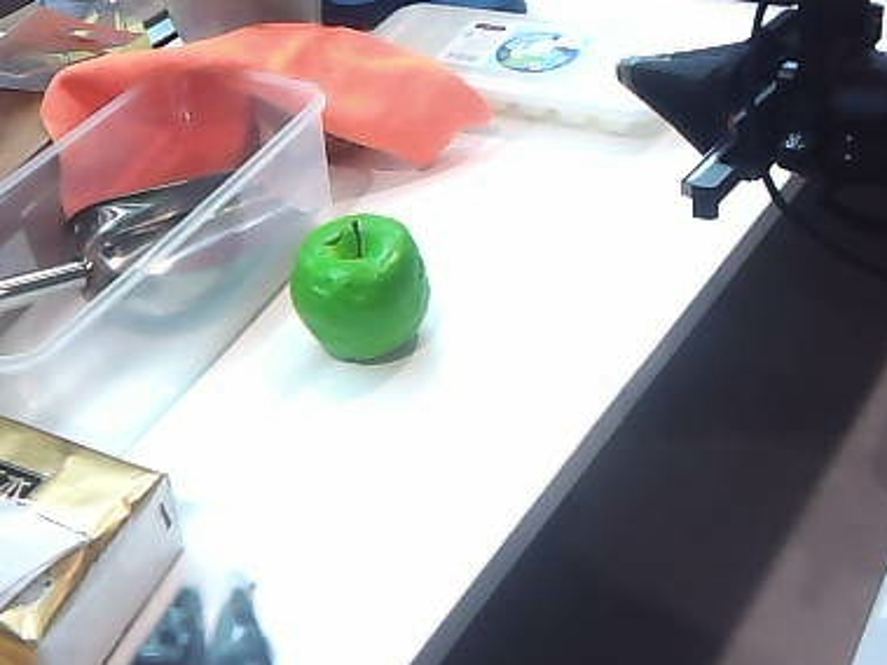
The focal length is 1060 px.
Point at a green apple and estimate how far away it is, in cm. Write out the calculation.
Location: (359, 284)
Endpoints: (359, 214), (359, 364)
Size in the image = 364 - 214 = 150 px
True size ≈ 8.5 cm
Depth = focal length · true size / size in the image = 1060 · 8.5 / 150 = 60.1 cm
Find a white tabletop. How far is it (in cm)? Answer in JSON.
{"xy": [579, 254], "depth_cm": 67.0}
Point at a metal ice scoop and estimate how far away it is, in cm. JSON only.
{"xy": [94, 244], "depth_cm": 67.3}
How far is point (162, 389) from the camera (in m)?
0.605
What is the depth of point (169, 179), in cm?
75.0
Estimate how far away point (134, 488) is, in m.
0.494
